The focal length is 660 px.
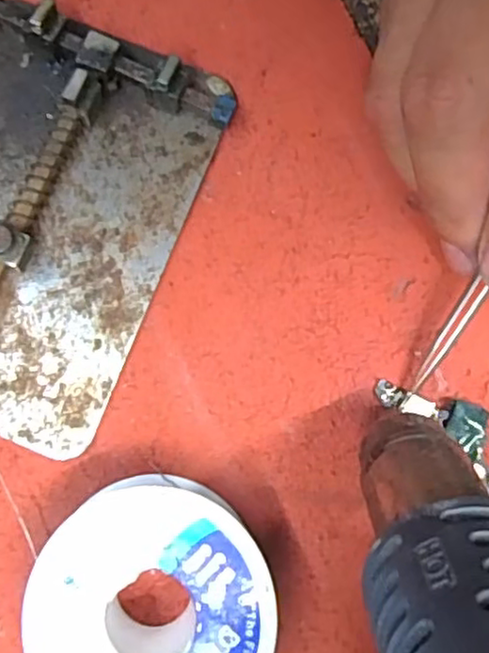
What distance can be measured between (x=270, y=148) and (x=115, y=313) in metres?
0.067

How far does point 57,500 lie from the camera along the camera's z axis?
0.177 metres

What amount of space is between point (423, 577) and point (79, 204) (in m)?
0.127

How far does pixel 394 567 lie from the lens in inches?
4.78

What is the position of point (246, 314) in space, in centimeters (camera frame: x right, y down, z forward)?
(0.0, -0.4, 18.9)

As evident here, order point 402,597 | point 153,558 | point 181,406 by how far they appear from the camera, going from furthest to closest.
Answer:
point 181,406
point 153,558
point 402,597

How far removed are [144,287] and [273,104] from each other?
6.8 centimetres

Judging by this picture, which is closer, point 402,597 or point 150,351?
point 402,597

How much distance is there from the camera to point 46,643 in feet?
0.478

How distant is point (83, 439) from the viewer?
176mm

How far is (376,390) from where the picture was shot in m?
0.190

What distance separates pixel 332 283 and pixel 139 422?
6.7 centimetres

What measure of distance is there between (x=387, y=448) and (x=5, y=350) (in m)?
0.101

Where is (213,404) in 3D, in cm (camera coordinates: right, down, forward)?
(-0.9, 2.1, 18.5)

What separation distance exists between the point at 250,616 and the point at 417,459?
5.1cm

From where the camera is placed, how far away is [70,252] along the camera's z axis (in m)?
0.181

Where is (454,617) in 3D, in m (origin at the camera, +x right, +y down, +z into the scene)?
(0.031, 0.043, 0.106)

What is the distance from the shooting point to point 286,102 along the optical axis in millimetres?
197

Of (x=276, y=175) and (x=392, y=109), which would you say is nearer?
(x=392, y=109)

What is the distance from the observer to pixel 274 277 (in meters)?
0.191

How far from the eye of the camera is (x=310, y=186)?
0.195 metres

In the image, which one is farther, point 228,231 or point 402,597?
point 228,231

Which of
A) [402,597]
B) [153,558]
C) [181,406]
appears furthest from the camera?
[181,406]
